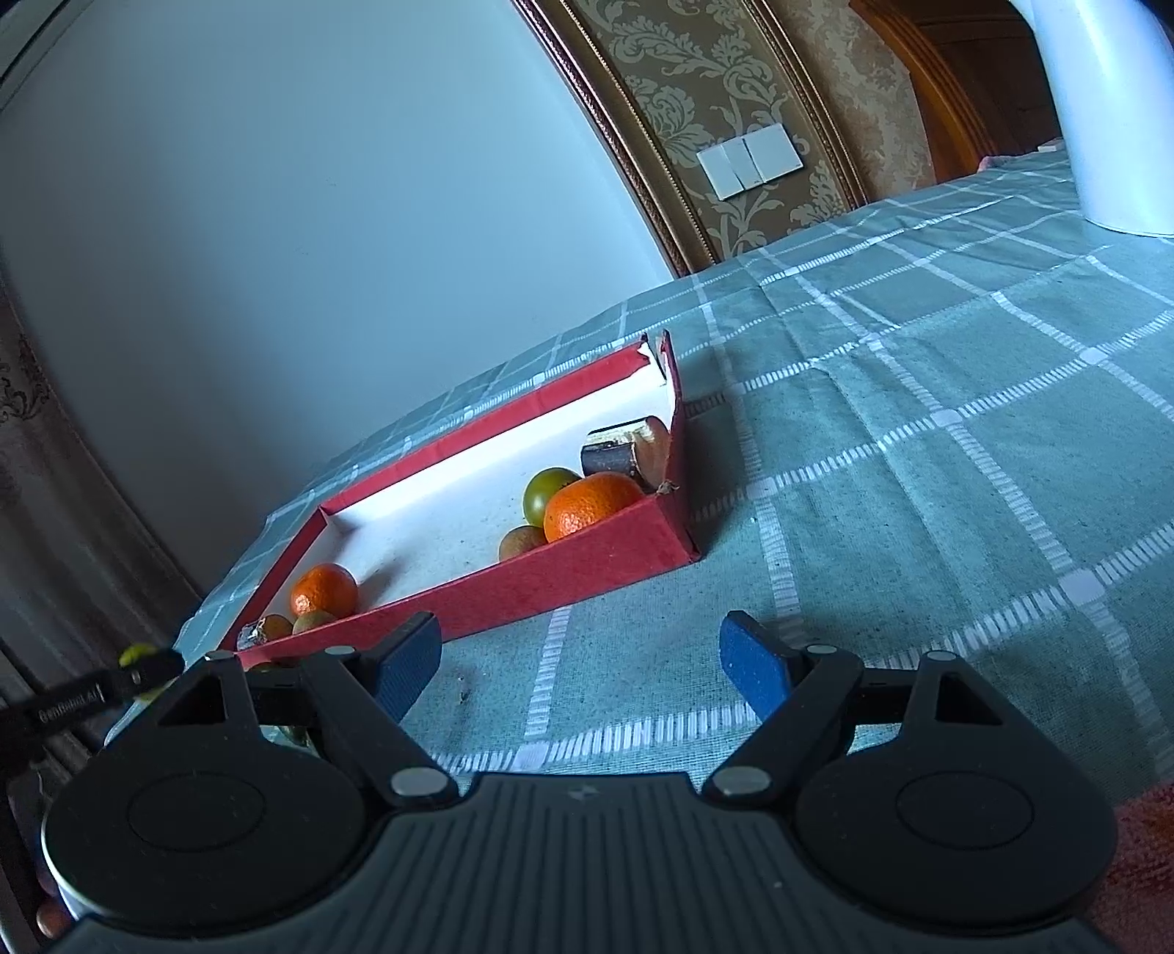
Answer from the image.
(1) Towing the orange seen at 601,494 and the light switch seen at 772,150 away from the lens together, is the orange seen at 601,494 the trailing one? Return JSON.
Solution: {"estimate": "yes"}
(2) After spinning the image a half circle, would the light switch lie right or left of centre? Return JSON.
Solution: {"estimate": "left"}
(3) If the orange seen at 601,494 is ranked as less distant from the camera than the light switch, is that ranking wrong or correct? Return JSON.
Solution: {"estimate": "correct"}
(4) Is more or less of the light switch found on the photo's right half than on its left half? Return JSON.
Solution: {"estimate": "more"}
